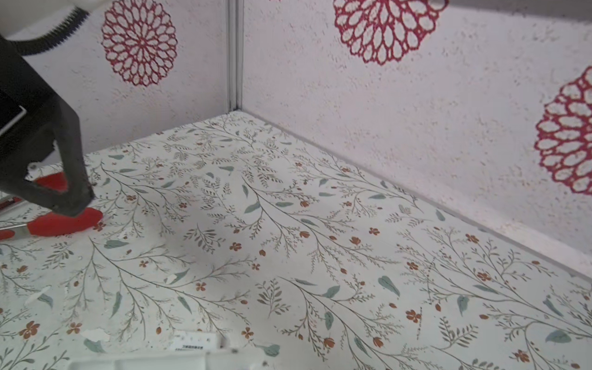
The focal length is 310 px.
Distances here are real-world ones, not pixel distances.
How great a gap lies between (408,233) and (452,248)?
61 mm

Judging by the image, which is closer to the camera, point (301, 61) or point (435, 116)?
point (435, 116)

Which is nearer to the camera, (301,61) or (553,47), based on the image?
(553,47)

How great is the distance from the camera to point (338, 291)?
0.388 meters

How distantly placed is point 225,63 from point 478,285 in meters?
0.747

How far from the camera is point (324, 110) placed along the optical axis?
72.7cm

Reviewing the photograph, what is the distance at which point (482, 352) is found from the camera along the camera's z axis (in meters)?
0.347

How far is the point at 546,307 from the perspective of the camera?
1.353ft

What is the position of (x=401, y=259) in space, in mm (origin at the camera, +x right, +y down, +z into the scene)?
(143, 99, 450)

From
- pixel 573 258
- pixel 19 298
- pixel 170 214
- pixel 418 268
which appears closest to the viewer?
pixel 19 298

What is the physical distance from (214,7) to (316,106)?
0.343m

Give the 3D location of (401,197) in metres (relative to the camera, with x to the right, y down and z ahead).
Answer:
(0.180, 0.023, 0.577)

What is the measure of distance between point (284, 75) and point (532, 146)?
49.4cm

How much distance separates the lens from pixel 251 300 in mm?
359

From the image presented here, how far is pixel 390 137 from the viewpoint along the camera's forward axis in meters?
0.644

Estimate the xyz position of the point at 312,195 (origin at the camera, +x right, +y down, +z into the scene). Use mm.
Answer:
(26, 18, 555)

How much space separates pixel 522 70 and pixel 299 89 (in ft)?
1.336

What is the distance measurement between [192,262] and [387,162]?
0.439m

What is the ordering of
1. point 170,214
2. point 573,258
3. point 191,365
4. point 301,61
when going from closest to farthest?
point 191,365
point 170,214
point 573,258
point 301,61

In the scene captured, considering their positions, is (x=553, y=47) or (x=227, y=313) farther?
(x=553, y=47)

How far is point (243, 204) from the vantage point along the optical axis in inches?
20.19

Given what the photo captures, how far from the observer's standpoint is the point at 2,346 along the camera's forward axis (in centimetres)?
27.0

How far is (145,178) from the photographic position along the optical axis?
54.2 centimetres
